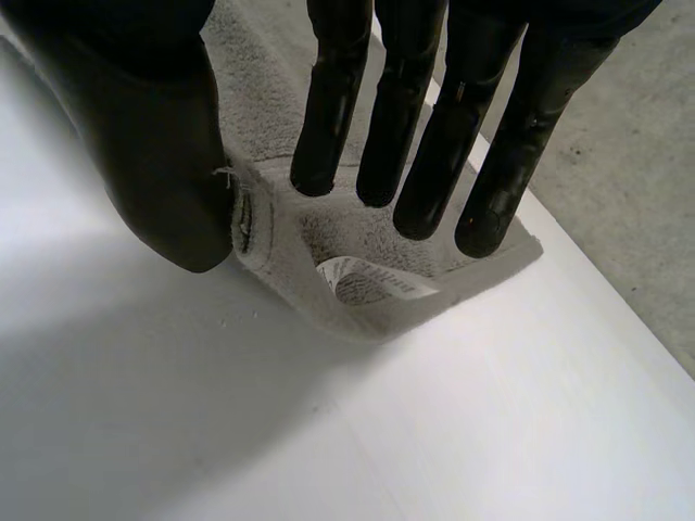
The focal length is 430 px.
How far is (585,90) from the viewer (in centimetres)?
55.7

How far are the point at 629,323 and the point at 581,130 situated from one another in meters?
0.26

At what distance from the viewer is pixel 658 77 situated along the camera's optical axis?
1.680ft

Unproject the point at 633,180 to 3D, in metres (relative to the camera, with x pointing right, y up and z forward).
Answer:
(0.371, 0.098, 0.543)

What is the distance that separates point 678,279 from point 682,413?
0.18 metres

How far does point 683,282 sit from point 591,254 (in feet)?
0.35

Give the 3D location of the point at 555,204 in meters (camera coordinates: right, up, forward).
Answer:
(0.299, 0.074, 0.602)

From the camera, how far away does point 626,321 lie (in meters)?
0.50

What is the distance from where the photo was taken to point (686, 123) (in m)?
0.50

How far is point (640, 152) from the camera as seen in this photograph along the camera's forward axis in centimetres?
53.4

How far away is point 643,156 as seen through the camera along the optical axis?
533 mm

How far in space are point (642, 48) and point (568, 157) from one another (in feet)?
0.48

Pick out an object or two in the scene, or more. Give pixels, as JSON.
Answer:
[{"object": "white label", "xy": [403, 287]}]

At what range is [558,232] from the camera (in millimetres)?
564

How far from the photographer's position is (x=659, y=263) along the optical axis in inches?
21.25
